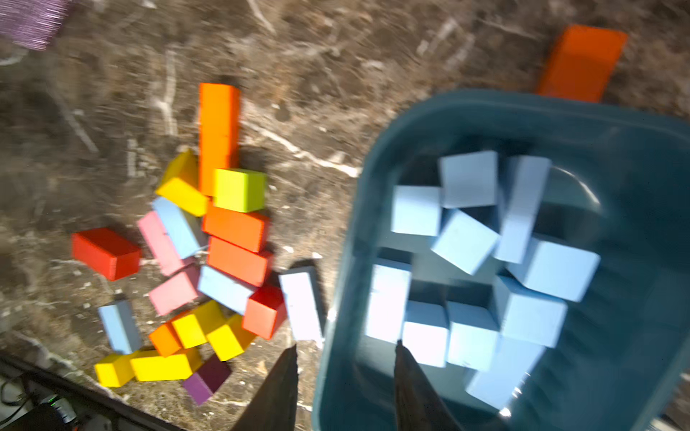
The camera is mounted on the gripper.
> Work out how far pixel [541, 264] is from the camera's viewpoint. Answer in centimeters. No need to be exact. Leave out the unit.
15
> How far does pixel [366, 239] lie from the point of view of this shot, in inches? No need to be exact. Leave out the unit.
7
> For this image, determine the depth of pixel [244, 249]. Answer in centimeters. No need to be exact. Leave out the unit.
22
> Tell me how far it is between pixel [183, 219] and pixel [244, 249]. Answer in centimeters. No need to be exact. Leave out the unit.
7
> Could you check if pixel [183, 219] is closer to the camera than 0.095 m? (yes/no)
No.
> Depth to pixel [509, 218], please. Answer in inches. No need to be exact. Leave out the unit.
6
